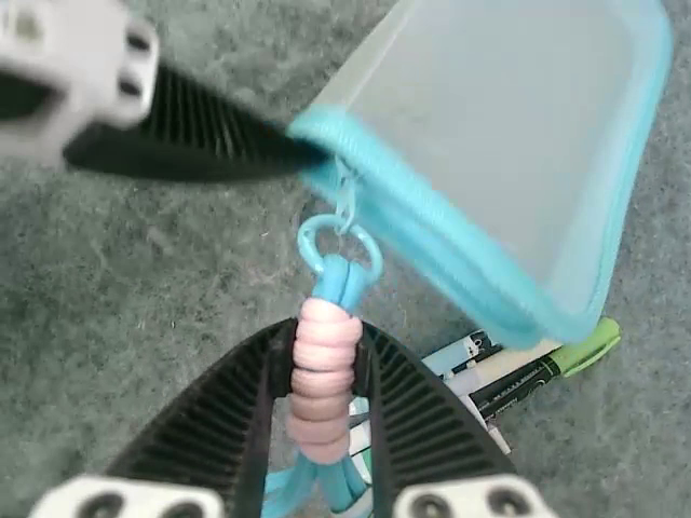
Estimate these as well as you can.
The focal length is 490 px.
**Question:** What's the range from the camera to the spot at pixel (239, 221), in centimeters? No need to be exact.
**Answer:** Approx. 23 centimeters.

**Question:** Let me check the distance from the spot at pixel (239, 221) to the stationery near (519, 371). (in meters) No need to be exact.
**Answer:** Approx. 0.16 meters.

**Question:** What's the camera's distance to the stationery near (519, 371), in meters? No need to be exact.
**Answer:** Approx. 0.25 meters.

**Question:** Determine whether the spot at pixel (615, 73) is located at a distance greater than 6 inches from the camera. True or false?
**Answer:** True.

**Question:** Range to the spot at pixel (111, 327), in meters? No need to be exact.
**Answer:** Approx. 0.23 meters.

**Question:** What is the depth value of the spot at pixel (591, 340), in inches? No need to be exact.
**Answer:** Approx. 10 inches.

